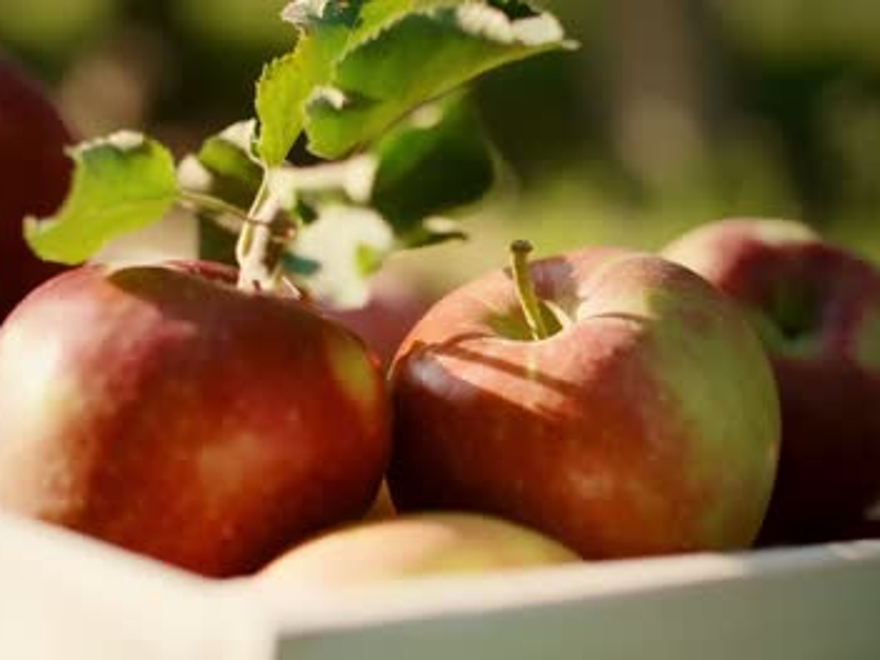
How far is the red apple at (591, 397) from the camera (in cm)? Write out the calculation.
Opposite edges: (392, 402), (779, 402)
True size ≈ 7.1 cm
Size in pixels = 779 − 392 = 387 px
Focal length ≈ 4250 px
Distance from the camera = focal length × true size / size in pixels = 4250 × 7.1 / 387 = 78.0 cm
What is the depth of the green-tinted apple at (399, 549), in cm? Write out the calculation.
Opposite edges: (257, 575), (563, 545)
True size ≈ 5.3 cm
Size in pixels = √((563 − 257)² + (575 − 545)²) = 307 px
Distance from the camera = focal length × true size / size in pixels = 4250 × 5.3 / 307 = 73.4 cm
